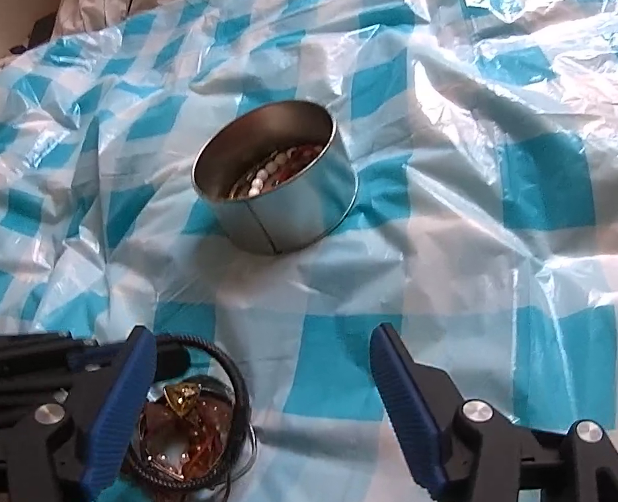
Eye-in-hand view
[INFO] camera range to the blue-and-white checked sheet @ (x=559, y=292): 167 millimetres
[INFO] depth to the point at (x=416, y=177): 229 millimetres
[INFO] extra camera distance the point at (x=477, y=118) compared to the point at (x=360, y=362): 36 millimetres
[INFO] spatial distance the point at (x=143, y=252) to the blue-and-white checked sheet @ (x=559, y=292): 281 millimetres
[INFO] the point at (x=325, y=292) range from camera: 222 millimetres
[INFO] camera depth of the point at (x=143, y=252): 297 millimetres
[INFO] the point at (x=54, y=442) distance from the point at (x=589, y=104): 291 millimetres
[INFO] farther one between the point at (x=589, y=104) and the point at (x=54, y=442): the point at (x=589, y=104)
